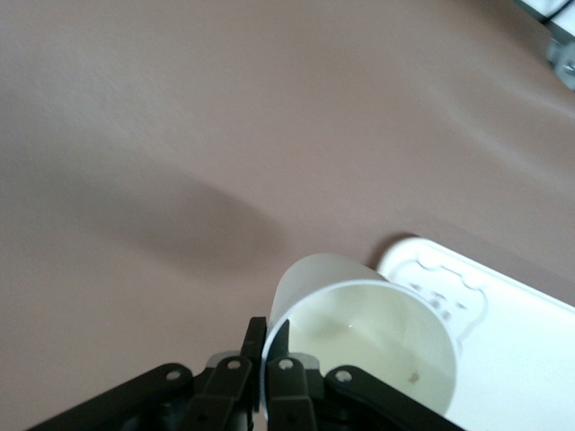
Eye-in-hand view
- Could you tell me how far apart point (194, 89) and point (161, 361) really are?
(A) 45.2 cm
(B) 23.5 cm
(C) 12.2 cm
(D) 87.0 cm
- B
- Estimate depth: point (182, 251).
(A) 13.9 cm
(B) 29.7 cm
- B
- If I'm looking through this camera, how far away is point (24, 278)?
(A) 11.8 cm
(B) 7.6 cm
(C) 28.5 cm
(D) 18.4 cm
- C
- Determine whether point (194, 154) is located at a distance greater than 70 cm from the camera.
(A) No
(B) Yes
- A
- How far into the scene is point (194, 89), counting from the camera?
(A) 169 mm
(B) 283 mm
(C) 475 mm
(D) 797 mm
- B
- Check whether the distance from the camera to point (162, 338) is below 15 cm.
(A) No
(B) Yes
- A
